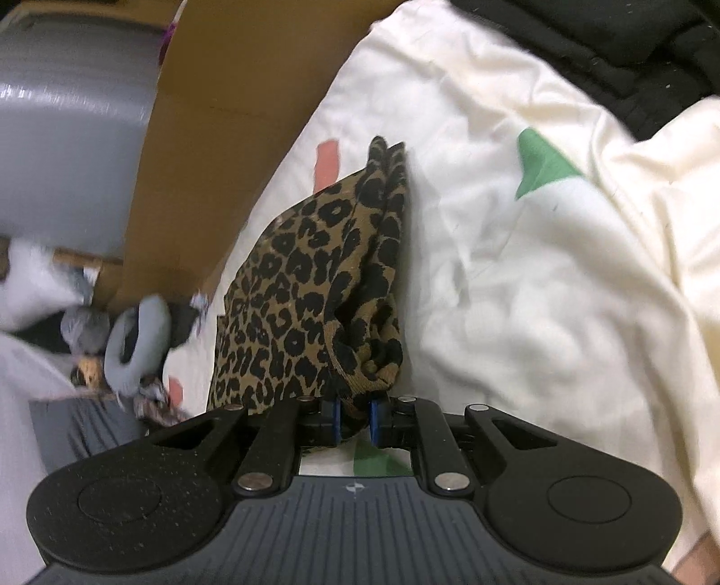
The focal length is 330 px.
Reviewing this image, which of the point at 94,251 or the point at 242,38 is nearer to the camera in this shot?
the point at 242,38

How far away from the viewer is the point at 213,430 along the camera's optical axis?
0.072 m

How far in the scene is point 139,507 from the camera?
0.042 meters

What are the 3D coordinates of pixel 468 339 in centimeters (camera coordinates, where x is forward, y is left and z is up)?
(15.3, -5.0, -1.3)

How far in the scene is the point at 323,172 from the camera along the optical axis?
0.324m

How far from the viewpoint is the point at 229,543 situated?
0.130 feet

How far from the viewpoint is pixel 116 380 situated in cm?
72.6

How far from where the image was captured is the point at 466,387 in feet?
0.487

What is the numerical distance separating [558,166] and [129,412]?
3.202ft

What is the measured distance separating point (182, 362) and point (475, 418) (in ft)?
2.343

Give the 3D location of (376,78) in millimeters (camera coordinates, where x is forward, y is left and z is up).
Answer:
(248, -11, 213)

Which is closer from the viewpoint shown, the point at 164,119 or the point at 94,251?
the point at 164,119

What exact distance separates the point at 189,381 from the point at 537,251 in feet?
2.207

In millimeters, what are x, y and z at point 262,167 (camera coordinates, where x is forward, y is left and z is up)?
(467, 161, 226)

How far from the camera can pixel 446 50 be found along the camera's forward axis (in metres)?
0.186

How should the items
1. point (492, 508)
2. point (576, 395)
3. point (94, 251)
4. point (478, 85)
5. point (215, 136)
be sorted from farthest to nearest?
point (94, 251) > point (215, 136) > point (478, 85) > point (576, 395) > point (492, 508)

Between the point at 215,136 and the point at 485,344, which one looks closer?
the point at 485,344

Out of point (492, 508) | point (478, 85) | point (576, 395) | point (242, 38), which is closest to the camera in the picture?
point (492, 508)

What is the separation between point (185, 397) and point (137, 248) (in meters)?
0.344

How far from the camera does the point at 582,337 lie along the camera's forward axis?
0.373 ft

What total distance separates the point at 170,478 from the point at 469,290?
14.7 centimetres

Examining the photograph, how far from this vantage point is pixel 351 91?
28.4 cm

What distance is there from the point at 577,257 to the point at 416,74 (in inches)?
7.82
